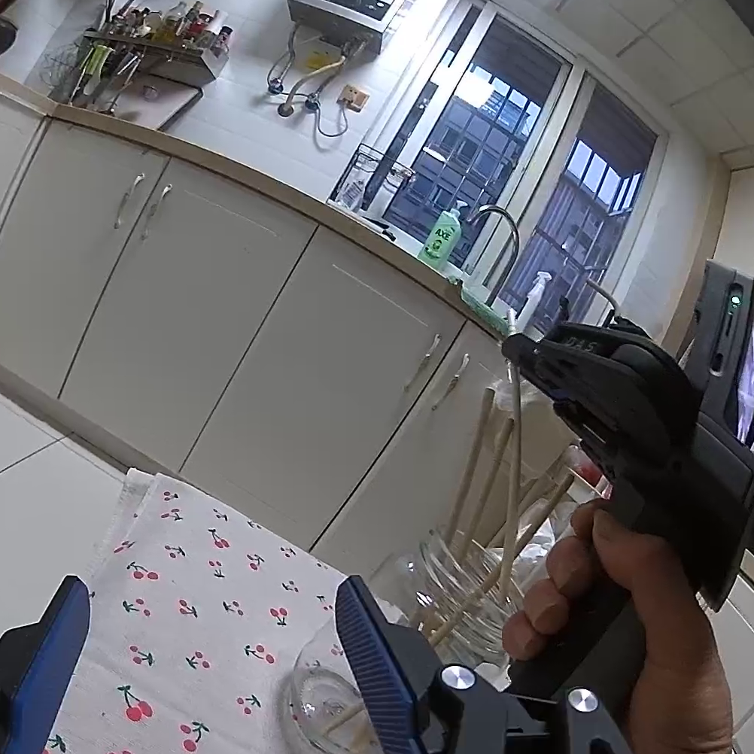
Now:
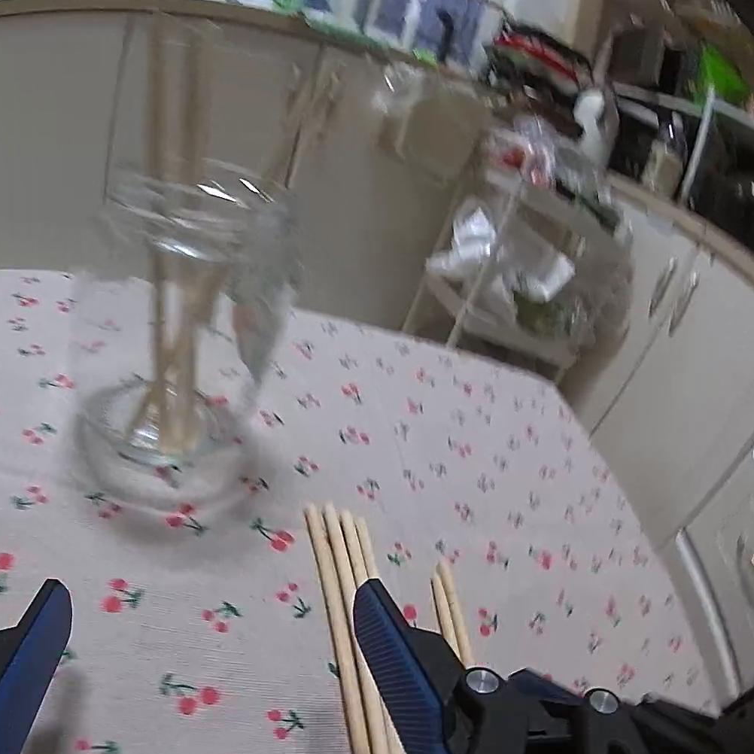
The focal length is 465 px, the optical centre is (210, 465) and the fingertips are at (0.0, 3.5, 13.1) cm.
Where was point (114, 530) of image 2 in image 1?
out of view
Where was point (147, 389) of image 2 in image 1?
[351, 705]
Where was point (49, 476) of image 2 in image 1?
[261, 752]
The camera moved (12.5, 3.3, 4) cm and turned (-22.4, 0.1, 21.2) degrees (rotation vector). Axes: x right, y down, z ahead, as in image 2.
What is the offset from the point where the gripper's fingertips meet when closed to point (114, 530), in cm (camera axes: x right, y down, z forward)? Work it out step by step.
Same point in image 1: out of view, so can't triangulate
Depth by eye: about 17.5 cm
Right of the camera = (x - centre x) * depth / focal length = (114 - 210) * 17.5 / 465 = -3.6 cm
Down from the camera = (y - centre y) * depth / focal length = (530 - 465) * 17.5 / 465 = 2.4 cm
From the fingertips = (right, down, depth) - fingertips = (-3.6, 2.4, 17.5) - (0.0, 3.5, 13.1) = (-3.6, -1.1, 4.4) cm
Would closing now pinch that exact spot? no
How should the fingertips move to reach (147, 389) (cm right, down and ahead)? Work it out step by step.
Same point in image 1: (351, 705)
Lens distortion: too large to triangulate
Depth by eye: about 18.6 cm
Right of the camera = (x - centre x) * depth / focal length = (147 - 210) * 18.6 / 465 = -2.5 cm
Down from the camera = (y - centre y) * depth / focal length = (389 - 465) * 18.6 / 465 = -3.0 cm
From the fingertips = (right, down, depth) - fingertips = (-2.5, -3.0, 18.6) - (0.0, 3.5, 13.1) = (-2.5, -6.5, 5.5) cm
Would closing now pinch that exact spot? no
